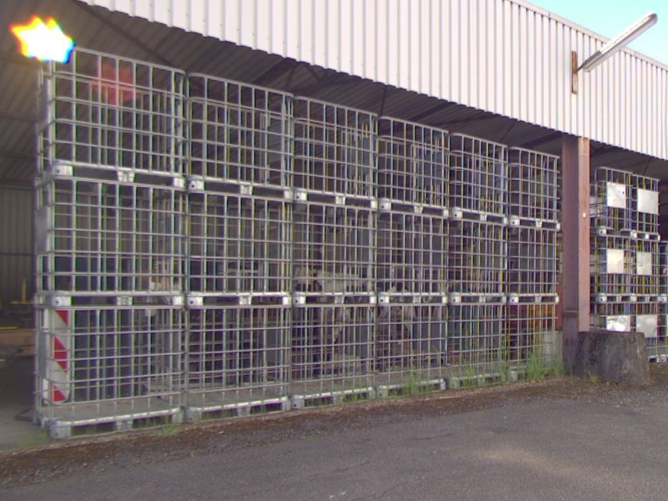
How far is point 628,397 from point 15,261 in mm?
16797

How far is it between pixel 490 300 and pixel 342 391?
11.0 ft

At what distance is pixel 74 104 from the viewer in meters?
6.39

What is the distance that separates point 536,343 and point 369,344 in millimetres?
4006

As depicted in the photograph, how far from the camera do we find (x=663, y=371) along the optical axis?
34.9ft

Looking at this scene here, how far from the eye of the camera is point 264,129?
24.2 ft

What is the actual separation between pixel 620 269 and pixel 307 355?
6.45 metres

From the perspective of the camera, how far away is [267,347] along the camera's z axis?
7.98m

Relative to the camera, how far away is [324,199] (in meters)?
8.33

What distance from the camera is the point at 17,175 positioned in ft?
62.6

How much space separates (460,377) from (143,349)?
4.09 meters

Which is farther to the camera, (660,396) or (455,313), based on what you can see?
(455,313)

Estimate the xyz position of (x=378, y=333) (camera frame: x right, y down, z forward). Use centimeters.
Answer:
(64, 114, 938)

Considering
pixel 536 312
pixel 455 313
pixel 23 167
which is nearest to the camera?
pixel 455 313

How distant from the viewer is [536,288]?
12.3 meters

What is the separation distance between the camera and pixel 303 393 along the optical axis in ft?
24.9

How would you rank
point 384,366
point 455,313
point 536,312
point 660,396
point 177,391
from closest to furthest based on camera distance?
point 177,391 < point 660,396 < point 384,366 < point 455,313 < point 536,312

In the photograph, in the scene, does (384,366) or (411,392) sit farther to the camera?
(384,366)

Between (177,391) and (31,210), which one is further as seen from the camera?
(31,210)

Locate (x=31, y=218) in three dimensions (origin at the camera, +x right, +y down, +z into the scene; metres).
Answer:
(-8.27, -0.82, 19.65)

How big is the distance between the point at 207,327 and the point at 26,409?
2.06 meters

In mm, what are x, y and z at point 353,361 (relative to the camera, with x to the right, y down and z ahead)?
(262, 1354, 8374)

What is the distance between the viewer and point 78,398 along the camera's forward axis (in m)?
8.49
